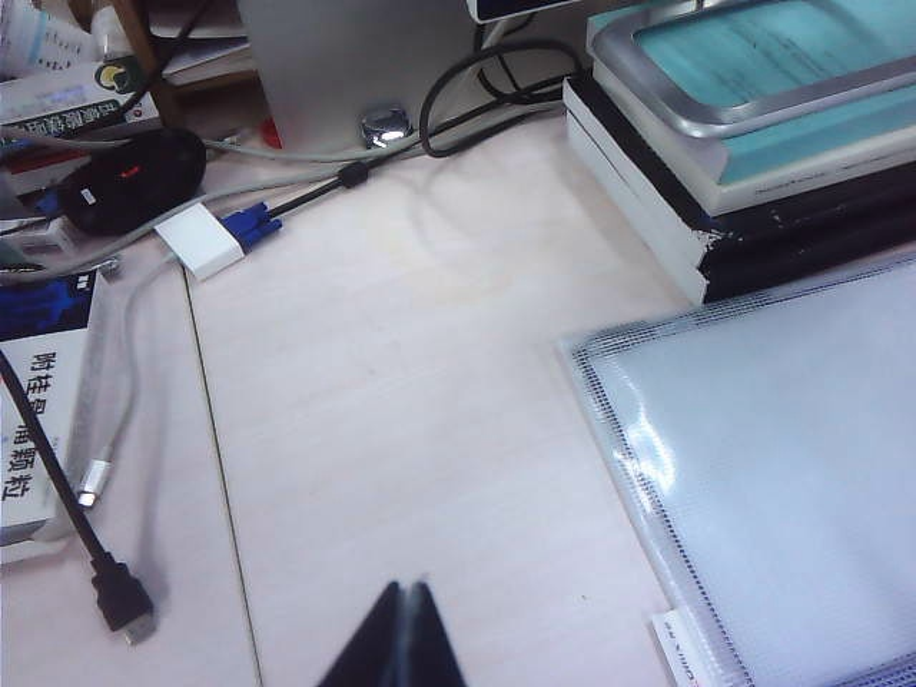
the blue plug at (252, 225) fingertip range = 43.6 cm
the printed box at (60, 392) fingertip range = 37.3 cm
the stacked books at (780, 149) fingertip range = 40.1 cm
